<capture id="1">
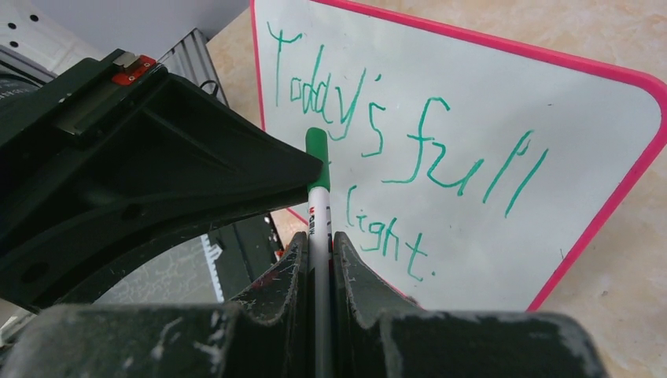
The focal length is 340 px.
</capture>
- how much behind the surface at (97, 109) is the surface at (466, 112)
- 0.111 metres
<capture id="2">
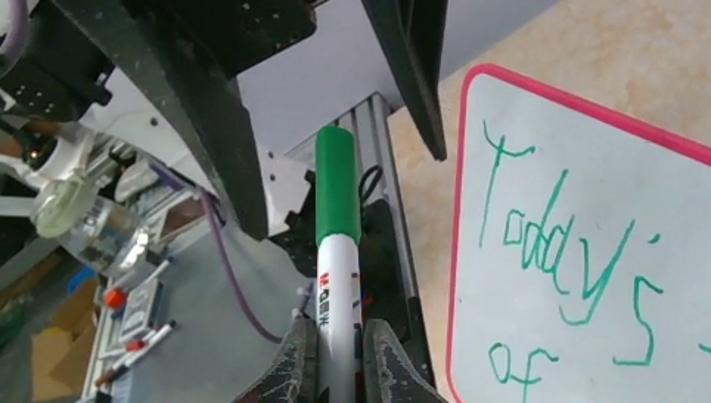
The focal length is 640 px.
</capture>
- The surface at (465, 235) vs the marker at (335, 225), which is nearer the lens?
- the marker at (335, 225)
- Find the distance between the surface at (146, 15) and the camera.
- 0.213 metres
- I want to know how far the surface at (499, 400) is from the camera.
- 0.457 metres
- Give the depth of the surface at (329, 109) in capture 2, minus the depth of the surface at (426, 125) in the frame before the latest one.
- 0.670 metres
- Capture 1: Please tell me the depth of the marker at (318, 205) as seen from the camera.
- 0.150 metres
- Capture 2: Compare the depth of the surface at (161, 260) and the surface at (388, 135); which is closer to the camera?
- the surface at (388, 135)
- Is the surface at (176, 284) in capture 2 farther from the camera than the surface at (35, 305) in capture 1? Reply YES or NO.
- YES
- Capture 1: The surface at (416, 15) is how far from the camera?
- 0.516 metres
